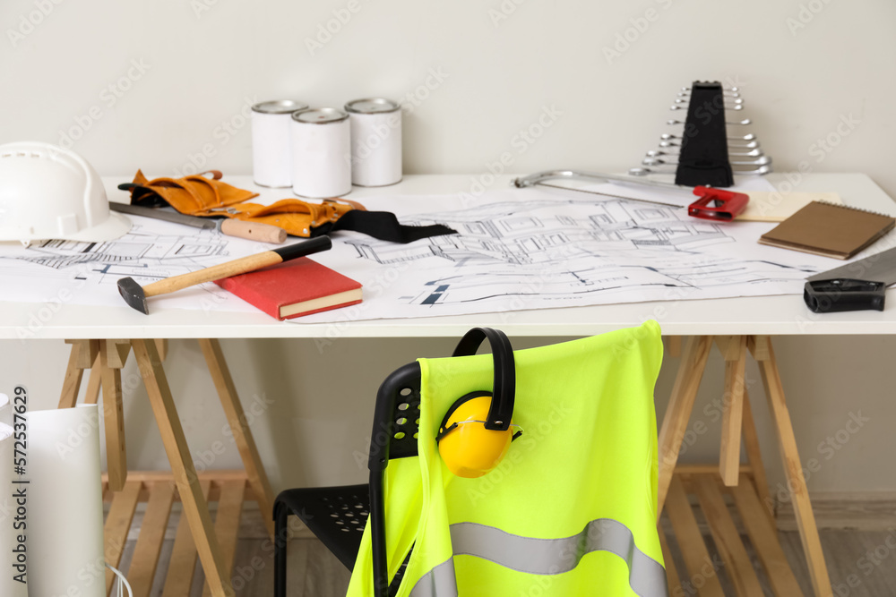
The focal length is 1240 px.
Q: What's the physical length of the white metal can @ (321, 153)? No need to be exact. Don't use digits.
A: Fourteen centimetres.
Q: What distance is the white metal can @ (321, 153) from the camera at? No need to be exact. Don't use digits.
A: One hundred ninety-four centimetres.
Q: 4 centimetres of clearance, enough for the white metal can @ (321, 153)? Return a boolean.
A: False
Q: What is the depth value of the red book @ (294, 289)? No need to be exact. Don't use digits.
A: One hundred fifty-nine centimetres.
Q: How long is the red book @ (294, 289) physically? No need to be exact. Don't use digits.
A: Nineteen centimetres.
Q: dist the red book @ (294, 289) to the white metal can @ (321, 153)? No need to be exact. Don't use digits.
A: Forty-one centimetres.
